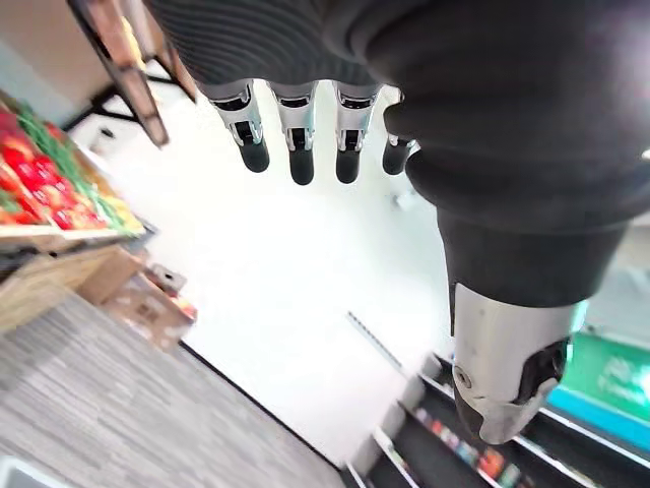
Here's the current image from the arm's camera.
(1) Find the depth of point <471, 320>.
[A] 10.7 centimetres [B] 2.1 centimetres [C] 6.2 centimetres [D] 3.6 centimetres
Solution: A
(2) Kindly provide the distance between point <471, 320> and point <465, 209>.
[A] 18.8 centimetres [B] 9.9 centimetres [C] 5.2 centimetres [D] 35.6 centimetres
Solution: C
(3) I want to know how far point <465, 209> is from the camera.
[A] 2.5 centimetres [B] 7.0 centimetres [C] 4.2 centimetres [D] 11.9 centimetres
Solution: B
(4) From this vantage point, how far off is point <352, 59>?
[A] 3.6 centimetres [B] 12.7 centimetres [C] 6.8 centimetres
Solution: C
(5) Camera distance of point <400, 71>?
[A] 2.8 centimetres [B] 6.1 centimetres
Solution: B
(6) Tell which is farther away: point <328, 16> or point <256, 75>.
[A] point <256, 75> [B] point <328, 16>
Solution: A
